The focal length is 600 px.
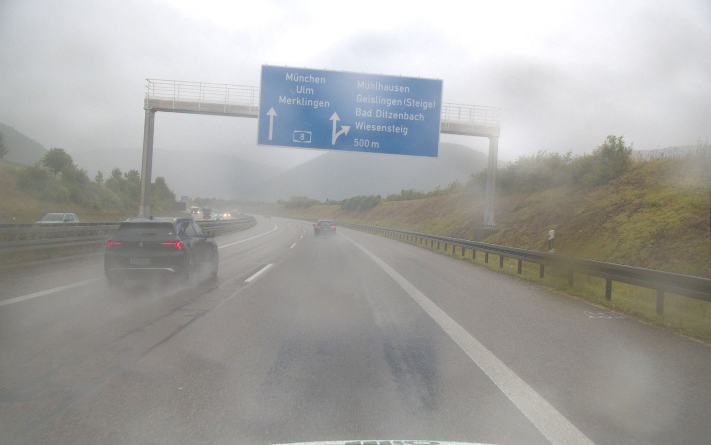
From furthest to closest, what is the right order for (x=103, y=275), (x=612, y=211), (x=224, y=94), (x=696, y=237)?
(x=224, y=94) > (x=612, y=211) > (x=696, y=237) > (x=103, y=275)

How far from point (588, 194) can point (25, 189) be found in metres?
71.3

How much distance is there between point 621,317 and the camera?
31.3 ft

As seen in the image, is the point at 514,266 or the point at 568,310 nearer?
the point at 568,310

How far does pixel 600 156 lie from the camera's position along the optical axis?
114ft

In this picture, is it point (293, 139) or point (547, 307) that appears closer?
point (547, 307)

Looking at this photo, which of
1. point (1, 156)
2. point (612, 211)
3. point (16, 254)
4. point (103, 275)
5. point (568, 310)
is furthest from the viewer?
point (1, 156)

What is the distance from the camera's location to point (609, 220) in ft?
82.1

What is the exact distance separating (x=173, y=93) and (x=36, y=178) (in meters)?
54.6

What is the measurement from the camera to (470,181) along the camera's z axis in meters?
36.3

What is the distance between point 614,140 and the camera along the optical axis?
32803 mm

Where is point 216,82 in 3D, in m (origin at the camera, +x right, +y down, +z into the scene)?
(-8.44, -7.52, 34.78)

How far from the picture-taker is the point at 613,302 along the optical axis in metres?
11.3

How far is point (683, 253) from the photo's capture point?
55.2ft

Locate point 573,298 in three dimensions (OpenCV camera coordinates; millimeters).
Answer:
(4154, 1484, 11722)

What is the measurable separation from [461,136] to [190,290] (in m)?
27.0

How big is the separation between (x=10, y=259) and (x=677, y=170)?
86.9 feet

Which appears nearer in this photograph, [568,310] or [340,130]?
[568,310]

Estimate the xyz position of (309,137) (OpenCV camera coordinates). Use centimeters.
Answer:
(-313, -463, 3586)

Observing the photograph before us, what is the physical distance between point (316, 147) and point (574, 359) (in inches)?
1189

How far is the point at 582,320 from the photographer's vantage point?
29.7 feet

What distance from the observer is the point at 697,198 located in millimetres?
20663

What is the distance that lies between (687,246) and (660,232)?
9.10 feet
